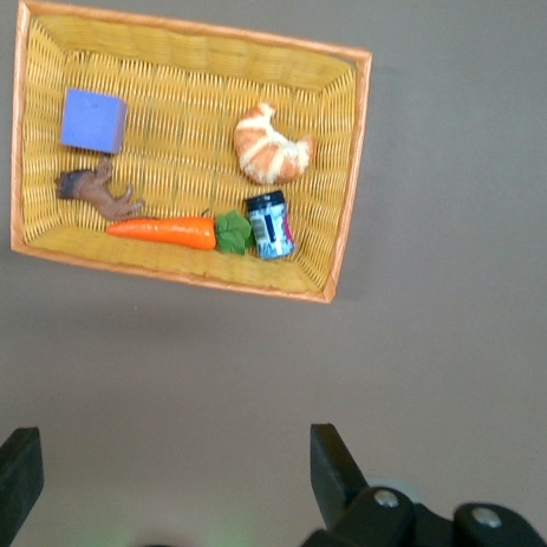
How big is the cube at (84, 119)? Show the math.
Physical size ≈ 6.7 cm
Edges: (63, 115), (122, 127)
Size in pixels = √((122 − 63)² + (127 − 115)²) = 60 px
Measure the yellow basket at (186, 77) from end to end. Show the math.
Physical size ≈ 39.1 cm
Edges: (13, 128), (356, 176)
Size in pixels = √((356 − 13)² + (176 − 128)²) = 346 px
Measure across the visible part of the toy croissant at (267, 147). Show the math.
Physical size ≈ 9.7 cm
Edges: (237, 124), (302, 173)
Size in pixels = √((302 − 237)² + (173 − 124)²) = 81 px
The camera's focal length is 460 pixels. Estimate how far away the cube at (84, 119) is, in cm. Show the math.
Distance from the camera = focal length × physical size / size in pixels = 460 × 6.7 / 60 = 51.4 cm
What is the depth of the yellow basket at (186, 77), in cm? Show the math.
Distance from the camera = focal length × physical size / size in pixels = 460 × 39.1 / 346 = 52.0 cm
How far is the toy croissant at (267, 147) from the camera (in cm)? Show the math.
Distance from the camera = focal length × physical size / size in pixels = 460 × 9.7 / 81 = 55.1 cm
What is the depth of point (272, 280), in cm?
54.6
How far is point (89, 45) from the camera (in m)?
0.54
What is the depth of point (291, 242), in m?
0.55
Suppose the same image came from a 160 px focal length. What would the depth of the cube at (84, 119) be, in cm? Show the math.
Distance from the camera = focal length × physical size / size in pixels = 160 × 6.7 / 60 = 17.9 cm
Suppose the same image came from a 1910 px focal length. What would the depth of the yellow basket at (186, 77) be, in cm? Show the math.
Distance from the camera = focal length × physical size / size in pixels = 1910 × 39.1 / 346 = 215.8 cm
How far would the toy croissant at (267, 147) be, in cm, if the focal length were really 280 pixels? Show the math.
Distance from the camera = focal length × physical size / size in pixels = 280 × 9.7 / 81 = 33.5 cm
